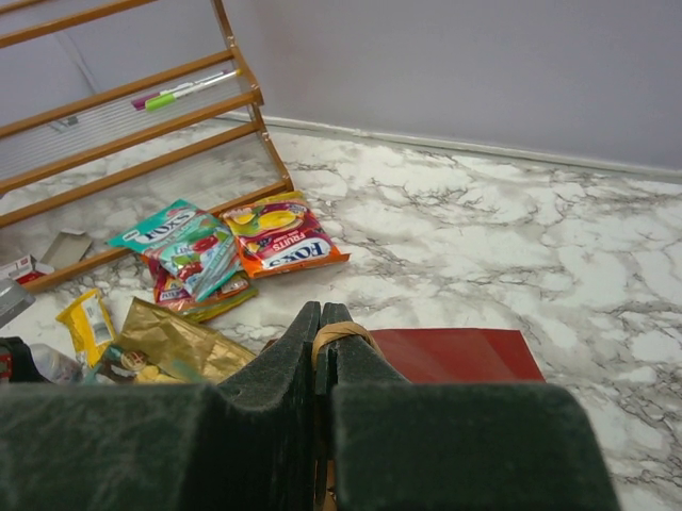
The spot at pixel [648, 22] lies at roughly 49.0cm from the camera.
The nearer to the camera, of the spot at pixel [366, 343] and the spot at pixel [648, 273], is the spot at pixel [366, 343].
The spot at pixel [81, 308] sits 54.7cm from the camera.
A straight line from the spot at pixel [498, 264] to the spot at pixel [366, 343] would be 49.3cm long.
